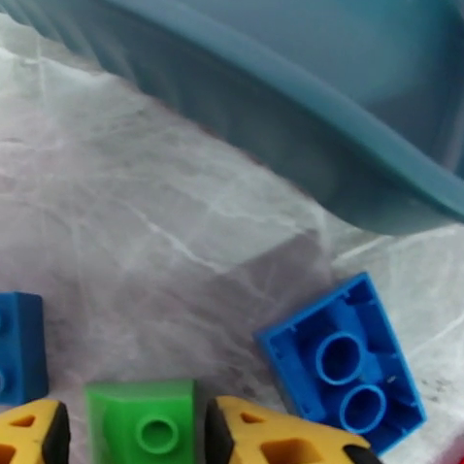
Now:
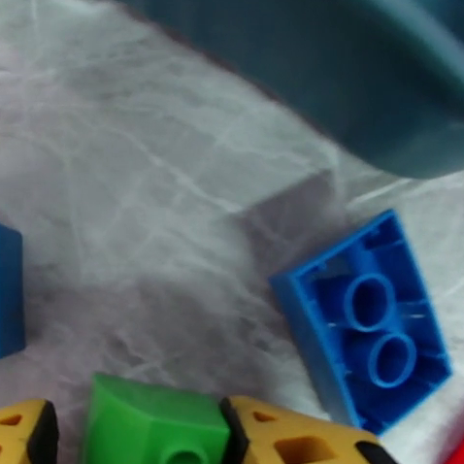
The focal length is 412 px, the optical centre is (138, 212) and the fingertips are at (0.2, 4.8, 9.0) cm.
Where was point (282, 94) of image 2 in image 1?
[268, 163]
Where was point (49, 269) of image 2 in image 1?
[60, 324]
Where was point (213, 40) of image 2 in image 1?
[200, 116]
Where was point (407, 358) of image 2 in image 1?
[379, 407]
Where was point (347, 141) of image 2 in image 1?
[327, 205]
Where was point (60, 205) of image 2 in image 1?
[70, 268]
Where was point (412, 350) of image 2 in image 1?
[382, 400]
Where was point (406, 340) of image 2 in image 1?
[377, 391]
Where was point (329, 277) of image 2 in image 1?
[306, 334]
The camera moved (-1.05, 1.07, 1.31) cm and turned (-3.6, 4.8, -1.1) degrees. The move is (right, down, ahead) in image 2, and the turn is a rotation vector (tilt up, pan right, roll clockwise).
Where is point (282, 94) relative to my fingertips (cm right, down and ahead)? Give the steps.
Same point in image 1: (268, 163)
Lens distortion: too large to triangulate
Depth by eye ≈ 10.0 cm
Right of the camera ≈ 3.8 cm
Down from the camera ≈ -3.1 cm
From the fingertips = (right, down, depth) - fingertips = (3.8, -3.1, 10.0) - (0.2, 4.8, 9.0) = (3.6, -7.9, 1.0) cm
Would the fingertips close on that exact spot? no
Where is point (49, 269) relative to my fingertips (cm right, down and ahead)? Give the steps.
Same point in image 1: (60, 324)
Lens distortion: small, but the shift is too small to rely on once the turn is undone
Depth by eye ≈ 10.6 cm
Right of the camera = (x - centre x) × depth / focal length = (49 - 138) × 10.6 / 412 = -2.3 cm
Down from the camera = (y - centre y) × depth / focal length = (269 - 212) × 10.6 / 412 = 1.5 cm
From the fingertips = (right, down, depth) - fingertips = (-2.3, 1.5, 10.6) - (0.2, 4.8, 9.0) = (-2.5, -3.3, 1.6) cm
Would the fingertips close on that exact spot? no
